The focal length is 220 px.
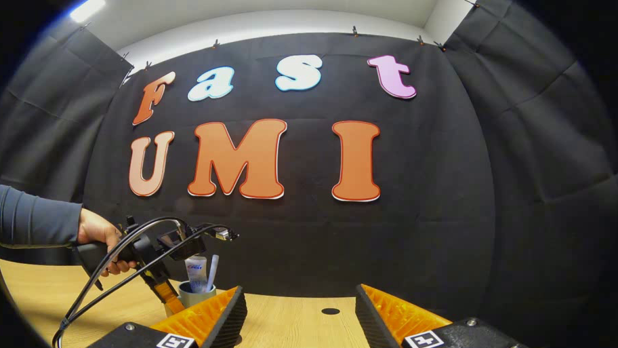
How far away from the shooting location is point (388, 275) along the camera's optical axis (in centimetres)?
58.2

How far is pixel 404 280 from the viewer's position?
0.570 m

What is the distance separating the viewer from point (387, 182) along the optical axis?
64.7 cm

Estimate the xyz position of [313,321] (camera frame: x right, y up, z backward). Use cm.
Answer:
(1.6, -40.1, -41.1)

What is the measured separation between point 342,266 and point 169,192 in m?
0.703

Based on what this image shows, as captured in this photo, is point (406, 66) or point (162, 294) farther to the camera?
point (406, 66)

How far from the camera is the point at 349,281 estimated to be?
23.45 inches

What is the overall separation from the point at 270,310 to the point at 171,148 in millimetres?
768

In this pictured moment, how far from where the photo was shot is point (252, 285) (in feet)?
2.029

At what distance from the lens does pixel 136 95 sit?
88.7 centimetres

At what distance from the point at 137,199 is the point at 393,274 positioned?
106.7 cm

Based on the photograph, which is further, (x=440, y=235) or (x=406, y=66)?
(x=406, y=66)

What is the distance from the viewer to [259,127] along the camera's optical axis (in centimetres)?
72.4

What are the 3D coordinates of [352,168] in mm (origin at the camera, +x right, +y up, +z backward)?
(133, 21, -665)

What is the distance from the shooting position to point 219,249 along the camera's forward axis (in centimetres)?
65.5

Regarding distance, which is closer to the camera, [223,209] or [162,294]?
[162,294]

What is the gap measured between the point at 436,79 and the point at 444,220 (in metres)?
0.646

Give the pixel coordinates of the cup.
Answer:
[194, 298]
